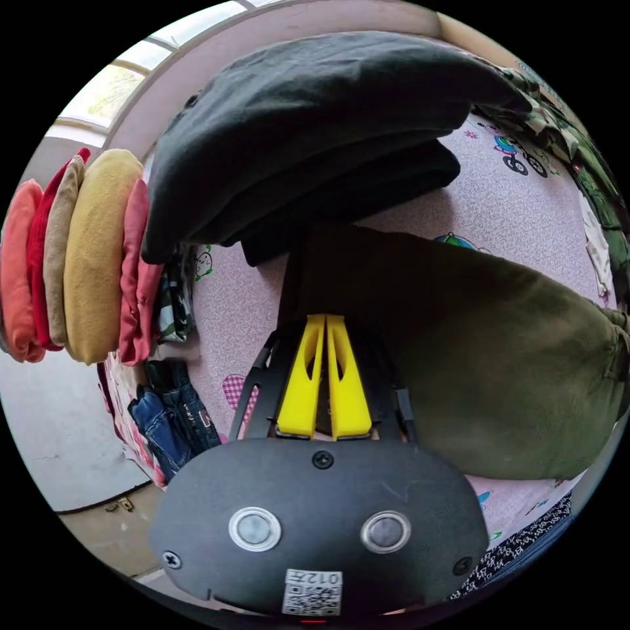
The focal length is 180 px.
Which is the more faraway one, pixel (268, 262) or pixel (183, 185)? pixel (268, 262)
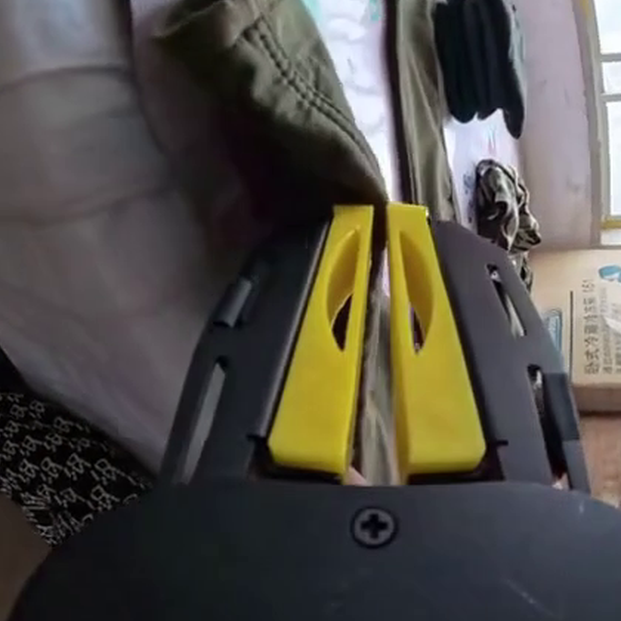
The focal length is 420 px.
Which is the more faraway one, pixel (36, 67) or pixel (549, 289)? pixel (549, 289)
